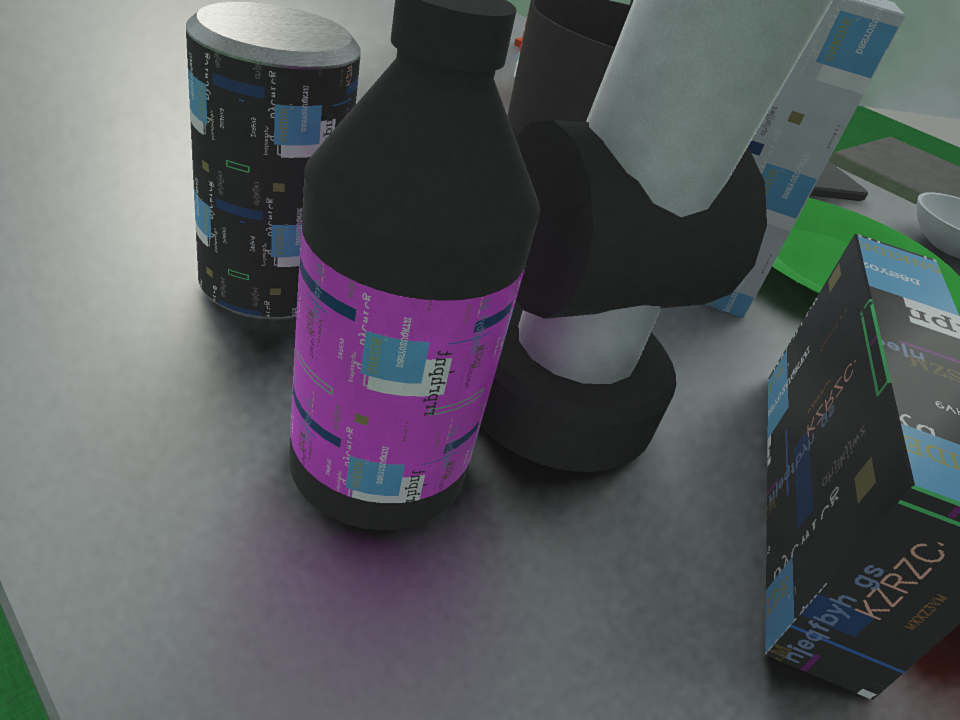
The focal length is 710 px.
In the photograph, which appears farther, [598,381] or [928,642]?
[598,381]

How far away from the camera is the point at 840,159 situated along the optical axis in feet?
6.322

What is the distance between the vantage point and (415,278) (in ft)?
0.611

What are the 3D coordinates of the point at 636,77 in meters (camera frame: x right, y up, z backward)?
(0.047, 0.085, -0.214)

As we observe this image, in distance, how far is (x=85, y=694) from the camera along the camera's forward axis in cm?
19.1

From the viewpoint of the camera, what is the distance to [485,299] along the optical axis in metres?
0.199

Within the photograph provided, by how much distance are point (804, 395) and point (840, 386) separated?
0.126 ft

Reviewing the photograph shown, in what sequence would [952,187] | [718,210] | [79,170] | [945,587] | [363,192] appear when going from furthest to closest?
[952,187] → [79,170] → [718,210] → [945,587] → [363,192]

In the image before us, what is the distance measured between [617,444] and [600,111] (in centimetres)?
12.7

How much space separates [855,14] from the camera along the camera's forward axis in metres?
0.323

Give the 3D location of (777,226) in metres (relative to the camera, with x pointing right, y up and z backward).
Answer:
(0.162, 0.073, -0.385)

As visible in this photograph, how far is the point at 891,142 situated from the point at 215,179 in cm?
234.6

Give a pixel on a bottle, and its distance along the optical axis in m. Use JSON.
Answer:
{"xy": [409, 272], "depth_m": 0.185}

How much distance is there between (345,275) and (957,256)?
560 millimetres

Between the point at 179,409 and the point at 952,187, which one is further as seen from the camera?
the point at 952,187

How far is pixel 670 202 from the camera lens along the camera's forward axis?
0.761ft

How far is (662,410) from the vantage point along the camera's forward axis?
28.8cm

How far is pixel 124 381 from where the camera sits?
0.282 metres
